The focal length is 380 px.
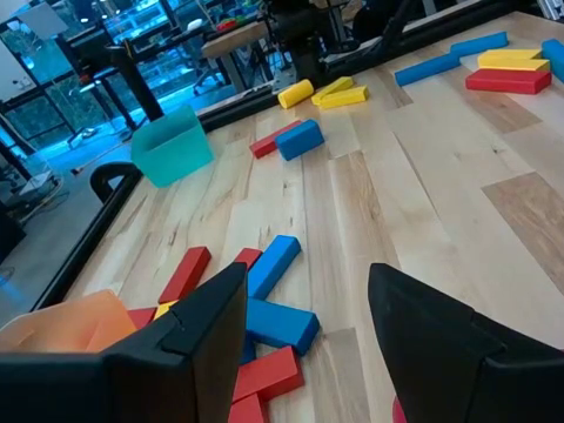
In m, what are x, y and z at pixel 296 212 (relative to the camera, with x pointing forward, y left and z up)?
(0.426, -0.016, -0.001)

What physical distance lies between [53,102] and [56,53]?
0.489m

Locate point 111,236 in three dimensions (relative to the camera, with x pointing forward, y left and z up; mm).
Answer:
(575, 262, -39)

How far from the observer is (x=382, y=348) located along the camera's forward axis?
0.314 feet

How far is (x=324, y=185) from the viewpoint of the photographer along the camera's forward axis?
1.471ft

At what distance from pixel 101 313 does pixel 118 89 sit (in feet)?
14.531

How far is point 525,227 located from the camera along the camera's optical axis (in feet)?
0.940

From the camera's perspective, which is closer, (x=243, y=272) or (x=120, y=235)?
(x=243, y=272)

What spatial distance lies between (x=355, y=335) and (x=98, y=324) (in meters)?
0.223

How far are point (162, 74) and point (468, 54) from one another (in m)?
3.841

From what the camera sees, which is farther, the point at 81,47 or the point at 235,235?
the point at 81,47

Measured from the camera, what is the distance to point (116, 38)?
364.5 centimetres

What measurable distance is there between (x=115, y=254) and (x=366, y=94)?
44.6 centimetres

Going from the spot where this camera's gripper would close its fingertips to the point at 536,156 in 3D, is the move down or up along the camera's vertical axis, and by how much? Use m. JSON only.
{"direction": "up", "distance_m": 0.069}

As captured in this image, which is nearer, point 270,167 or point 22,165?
point 270,167

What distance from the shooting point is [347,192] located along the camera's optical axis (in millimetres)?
418

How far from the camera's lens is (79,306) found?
12.77 inches

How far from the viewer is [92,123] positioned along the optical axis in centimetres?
416.7

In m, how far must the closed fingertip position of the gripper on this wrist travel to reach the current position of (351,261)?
0.229

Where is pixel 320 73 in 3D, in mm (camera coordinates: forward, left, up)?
(718, -71, 260)

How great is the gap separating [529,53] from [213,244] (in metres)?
0.459

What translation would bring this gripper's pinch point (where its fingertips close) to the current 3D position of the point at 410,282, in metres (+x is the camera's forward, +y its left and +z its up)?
(-0.019, -0.022, 0.003)

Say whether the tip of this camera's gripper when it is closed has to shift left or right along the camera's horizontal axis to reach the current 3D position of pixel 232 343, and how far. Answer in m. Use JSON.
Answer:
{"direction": "left", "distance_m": 0.019}

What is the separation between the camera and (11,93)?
3750 millimetres

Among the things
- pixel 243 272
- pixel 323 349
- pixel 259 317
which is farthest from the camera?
pixel 259 317

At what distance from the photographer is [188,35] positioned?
3647 mm

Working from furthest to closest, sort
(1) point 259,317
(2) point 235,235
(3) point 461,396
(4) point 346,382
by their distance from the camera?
(2) point 235,235
(1) point 259,317
(4) point 346,382
(3) point 461,396
